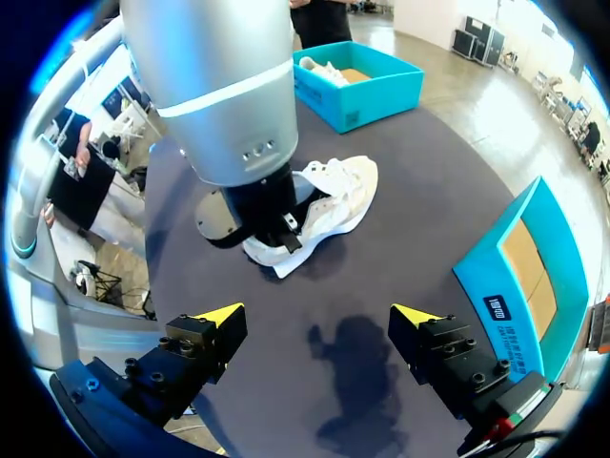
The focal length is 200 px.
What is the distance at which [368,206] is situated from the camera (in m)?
0.39

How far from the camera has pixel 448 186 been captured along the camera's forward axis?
38.3 cm

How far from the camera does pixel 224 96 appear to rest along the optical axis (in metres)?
0.07

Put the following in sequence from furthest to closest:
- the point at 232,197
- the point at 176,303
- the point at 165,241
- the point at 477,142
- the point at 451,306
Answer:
the point at 477,142
the point at 165,241
the point at 176,303
the point at 451,306
the point at 232,197

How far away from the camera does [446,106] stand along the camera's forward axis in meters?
1.59

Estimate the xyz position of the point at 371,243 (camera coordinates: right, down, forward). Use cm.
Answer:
(9.7, 1.7, 36.2)

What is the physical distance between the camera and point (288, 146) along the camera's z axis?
136mm

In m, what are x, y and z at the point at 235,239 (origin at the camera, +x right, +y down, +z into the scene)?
(-0.088, 0.005, 0.202)

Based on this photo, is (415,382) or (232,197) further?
(415,382)

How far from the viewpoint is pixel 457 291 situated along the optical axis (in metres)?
0.30

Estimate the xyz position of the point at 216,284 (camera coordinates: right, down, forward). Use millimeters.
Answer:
(-210, 104, 368)

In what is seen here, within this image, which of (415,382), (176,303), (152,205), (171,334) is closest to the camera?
(171,334)

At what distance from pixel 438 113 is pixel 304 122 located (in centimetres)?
193.5

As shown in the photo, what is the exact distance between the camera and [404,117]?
0.48 m

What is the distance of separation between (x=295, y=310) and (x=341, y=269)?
0.359ft

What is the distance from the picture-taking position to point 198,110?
75mm

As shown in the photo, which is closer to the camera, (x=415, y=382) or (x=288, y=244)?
(x=288, y=244)

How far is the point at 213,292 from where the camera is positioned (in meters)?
0.36

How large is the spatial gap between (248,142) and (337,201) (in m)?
0.21

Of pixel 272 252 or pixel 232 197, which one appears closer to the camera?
pixel 232 197

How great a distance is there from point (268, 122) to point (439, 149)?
0.50 meters

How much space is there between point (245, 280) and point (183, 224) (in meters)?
0.25

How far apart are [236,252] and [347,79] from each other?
2.279 feet
